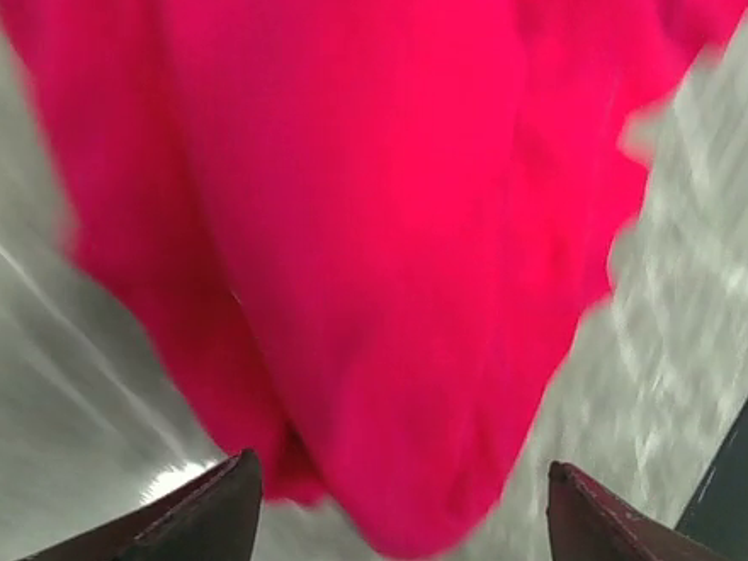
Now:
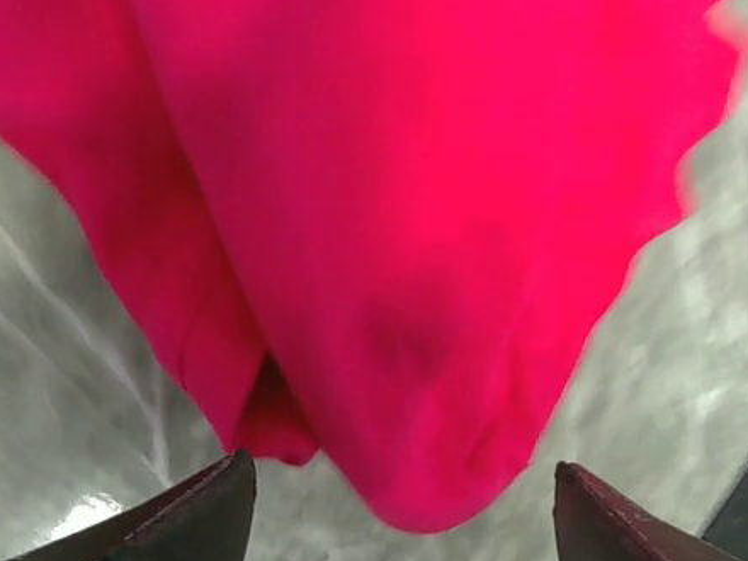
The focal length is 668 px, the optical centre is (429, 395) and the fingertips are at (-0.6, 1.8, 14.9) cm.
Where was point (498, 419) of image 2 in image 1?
[469, 464]
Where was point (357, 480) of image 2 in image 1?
[356, 514]
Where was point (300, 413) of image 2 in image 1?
[312, 467]
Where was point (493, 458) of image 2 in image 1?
[468, 498]
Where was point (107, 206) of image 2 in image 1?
[170, 322]
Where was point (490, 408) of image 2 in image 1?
[461, 455]
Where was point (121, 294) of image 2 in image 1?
[177, 383]
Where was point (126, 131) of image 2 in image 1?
[180, 261]
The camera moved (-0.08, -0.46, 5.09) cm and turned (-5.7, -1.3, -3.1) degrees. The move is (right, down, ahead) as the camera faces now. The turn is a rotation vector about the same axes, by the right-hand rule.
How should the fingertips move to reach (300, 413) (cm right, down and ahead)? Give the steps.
Same point in image 1: (312, 467)
Lens distortion: small
With the camera's turn undone = (312, 467) rotated by (5.7, 1.3, 3.1) degrees = (326, 394)
Parallax in x = 326 - 300 = 26 px
Pixels from centre = 326 - 429 = -103 px
Depth = (focal length * move right - pixels from centre * move ahead) / parallax = (668 * (-0.08) - (-103) * 5.09) / 26 = (-53.44 - (-524.27)) / 26 = 470.83 / 26 = 18.1 cm
Right of the camera = (x - centre x) * depth / focal length = (300 - 429) * 18.1 / 668 = -3.5 cm
Down from the camera = (y - centre y) * depth / focal length = (413 - 395) * 18.1 / 668 = 0.5 cm
Offset = (right, down, depth) - fingertips = (-3.5, 0.5, 18.1) - (-0.6, 1.8, 14.9) = (-2.9, -1.3, 3.2) cm
Between the fingers? no
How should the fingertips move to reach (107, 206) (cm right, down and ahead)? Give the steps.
Same point in image 1: (170, 322)
Lens distortion: small
With the camera's turn undone = (170, 322) rotated by (5.7, 1.3, 3.1) degrees = (189, 241)
Parallax in x = 189 - 107 = 82 px
Pixels from centre = 189 - 429 = -240 px
Depth = (focal length * move right - pixels from centre * move ahead) / parallax = (668 * (-0.08) - (-240) * 5.09) / 82 = (-53.44 - (-1221.6)) / 82 = 1168.16 / 82 = 14.2 cm
Right of the camera = (x - centre x) * depth / focal length = (107 - 429) * 14.2 / 668 = -6.8 cm
Down from the camera = (y - centre y) * depth / focal length = (206 - 395) * 14.2 / 668 = -4.0 cm
Offset = (right, down, depth) - fingertips = (-6.8, -4.0, 14.2) - (-0.6, 1.8, 14.9) = (-6.2, -5.8, -0.7) cm
Between the fingers? no
